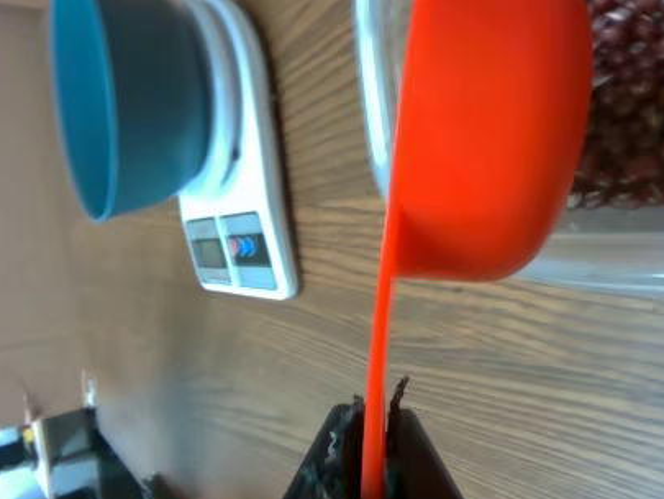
- What's the depth to the spot at pixel (484, 4)? Round it. Tell me briefly.
- Depth: 0.09 metres.
- Which of the orange scoop at pixel (489, 127) and the spot at pixel (595, 476) is the camera farther from? Tell me briefly.
- The spot at pixel (595, 476) is the more distant one.
- Depth to the spot at pixel (617, 76), please. Round it. Tell me briefly.
- Somewhere near 0.14 metres.
- In this photo, does the spot at pixel (345, 363) lie less than 0.5 metres from the point the shot was taken from?
- yes
- Please compare the spot at pixel (502, 386) and the spot at pixel (366, 189) and say which is nearer to the camera. Tell me briefly.
- The closer one is the spot at pixel (502, 386).
